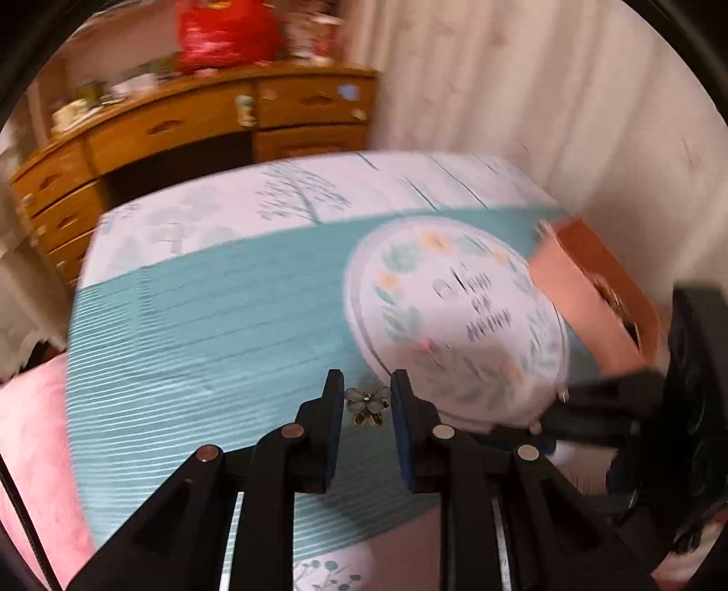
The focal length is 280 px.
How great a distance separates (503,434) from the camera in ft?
0.411

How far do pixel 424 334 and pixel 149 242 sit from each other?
0.251m

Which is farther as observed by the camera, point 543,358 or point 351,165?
point 351,165

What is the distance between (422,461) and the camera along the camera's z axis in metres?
0.072

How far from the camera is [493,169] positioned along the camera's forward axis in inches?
15.34

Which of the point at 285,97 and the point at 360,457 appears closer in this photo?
the point at 360,457

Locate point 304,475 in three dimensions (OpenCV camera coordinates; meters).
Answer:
(-0.016, 0.047, 0.068)

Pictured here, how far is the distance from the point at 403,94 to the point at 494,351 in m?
0.688

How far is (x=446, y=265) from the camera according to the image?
0.752ft

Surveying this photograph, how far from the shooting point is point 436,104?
48.9 centimetres

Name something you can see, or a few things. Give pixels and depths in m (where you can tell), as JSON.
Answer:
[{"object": "small flower brooch", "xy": [368, 404], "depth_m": 0.130}, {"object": "curtain", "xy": [523, 90]}, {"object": "peach jewelry box", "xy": [591, 295], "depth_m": 0.184}]

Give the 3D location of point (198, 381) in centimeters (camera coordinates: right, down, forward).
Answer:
(-9.9, 4.4, 14.3)

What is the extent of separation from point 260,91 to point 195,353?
27.18 inches

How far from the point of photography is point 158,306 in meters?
0.165

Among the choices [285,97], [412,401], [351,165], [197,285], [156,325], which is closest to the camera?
[412,401]

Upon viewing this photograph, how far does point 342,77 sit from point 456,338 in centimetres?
74.6

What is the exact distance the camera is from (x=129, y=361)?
13.8 cm

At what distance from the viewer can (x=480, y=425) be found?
6.07 inches
